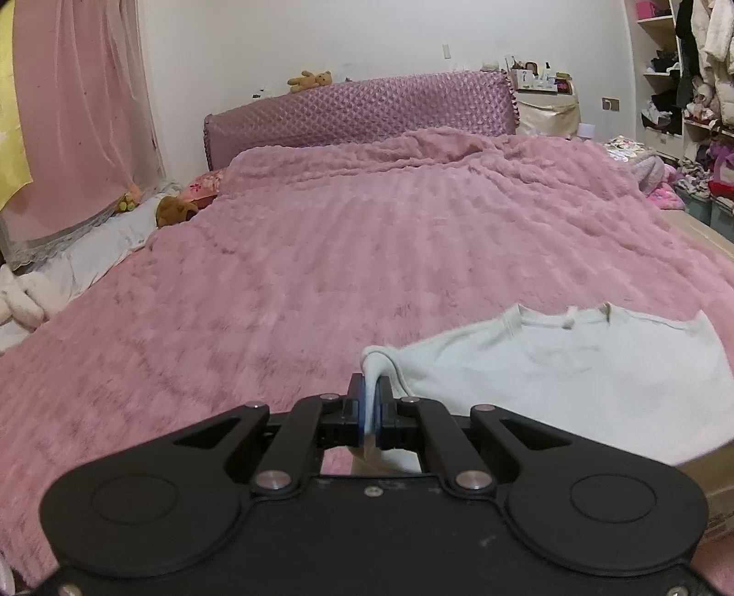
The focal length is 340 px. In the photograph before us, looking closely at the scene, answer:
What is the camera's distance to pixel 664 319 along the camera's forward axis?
0.40m

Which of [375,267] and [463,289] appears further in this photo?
[375,267]

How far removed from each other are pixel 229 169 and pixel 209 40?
3.733 ft

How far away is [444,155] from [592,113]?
1477 mm

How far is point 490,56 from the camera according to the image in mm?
1722

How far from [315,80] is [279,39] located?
0.43 meters

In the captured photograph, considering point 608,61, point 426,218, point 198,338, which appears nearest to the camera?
point 198,338

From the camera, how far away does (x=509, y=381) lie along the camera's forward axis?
1.268 feet

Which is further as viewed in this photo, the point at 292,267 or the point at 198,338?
the point at 292,267

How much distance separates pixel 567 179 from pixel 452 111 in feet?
3.46

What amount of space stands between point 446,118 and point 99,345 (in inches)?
78.01

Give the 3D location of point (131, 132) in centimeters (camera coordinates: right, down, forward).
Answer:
(-124.5, -87.2, 126.8)

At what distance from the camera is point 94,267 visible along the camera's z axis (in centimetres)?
103.8

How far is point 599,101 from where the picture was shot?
1.76 m

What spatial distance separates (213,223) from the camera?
1138mm

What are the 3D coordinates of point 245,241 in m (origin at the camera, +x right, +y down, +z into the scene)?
(-0.363, -0.171, 0.910)

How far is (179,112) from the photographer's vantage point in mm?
1609

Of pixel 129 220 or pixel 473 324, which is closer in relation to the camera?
pixel 473 324

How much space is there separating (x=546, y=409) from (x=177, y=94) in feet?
7.71

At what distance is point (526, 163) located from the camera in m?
1.21

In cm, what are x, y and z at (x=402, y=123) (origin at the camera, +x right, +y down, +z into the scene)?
(16.6, -105.0, 180.7)

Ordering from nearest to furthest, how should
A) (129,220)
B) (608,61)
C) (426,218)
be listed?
(426,218) → (129,220) → (608,61)

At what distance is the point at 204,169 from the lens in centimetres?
195.4
